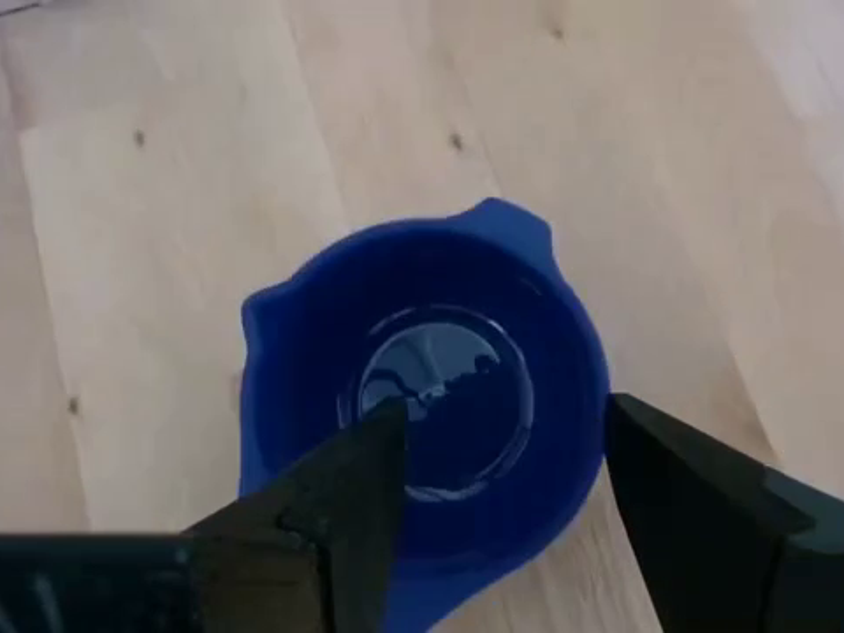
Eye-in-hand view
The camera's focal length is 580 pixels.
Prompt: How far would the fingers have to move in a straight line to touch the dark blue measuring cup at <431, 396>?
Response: 40 mm.

